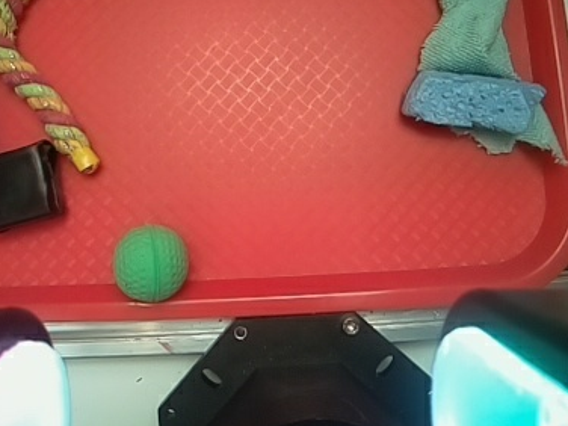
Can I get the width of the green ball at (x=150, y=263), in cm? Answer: About 4.1 cm
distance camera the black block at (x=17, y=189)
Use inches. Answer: About 11.6 in
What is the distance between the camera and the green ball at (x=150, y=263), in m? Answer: About 0.273 m
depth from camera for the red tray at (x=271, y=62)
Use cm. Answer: About 31.5 cm
